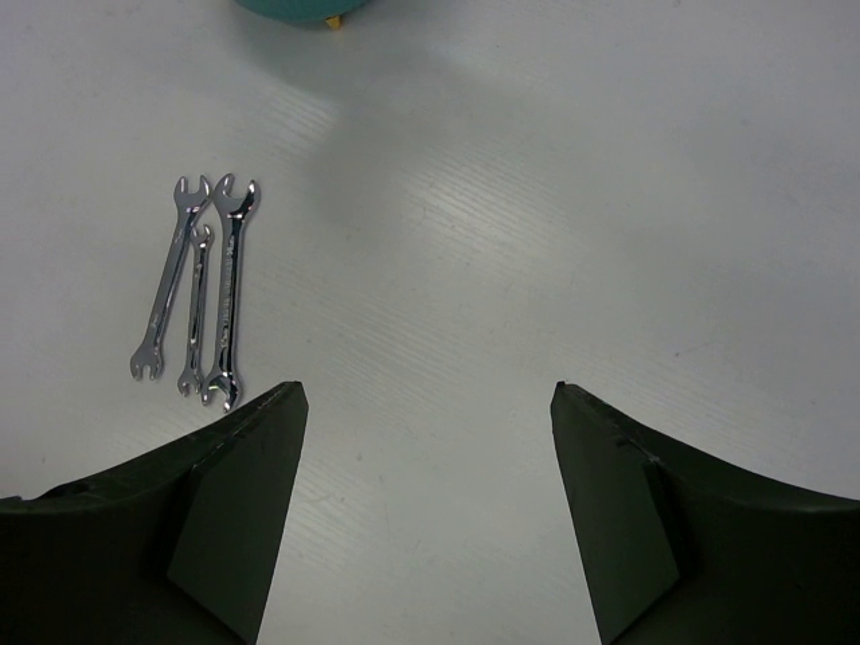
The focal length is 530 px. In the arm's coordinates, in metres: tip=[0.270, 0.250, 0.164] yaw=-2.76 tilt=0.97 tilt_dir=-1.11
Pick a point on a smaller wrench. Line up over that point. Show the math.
Smaller wrench: pixel (190, 382)
Spot straight below the gripper: (462, 387)
Gap right in the picture ≈ -0.169 m
Gap up in the picture ≈ 0.003 m
Picture right, in the arm's axes = (cos(yaw), sin(yaw)) = (cos(-2.76), sin(-2.76)) = (-0.928, -0.372)
Picture up, in the arm's axes = (-sin(yaw), cos(yaw)) = (0.372, -0.928)
Move = gap right × picture right + gap up × picture up = -0.169 × (-0.928, -0.372) + 0.003 × (0.372, -0.928) = (0.158, 0.060) m
New position = tip + move = (0.270, 0.250) + (0.158, 0.060) = (0.428, 0.310) m
Length of the move = √(0.158² + 0.060²) = 0.169 m
Already lined up (within 0.02 m)? 0.169 ≥ 0.02, so no
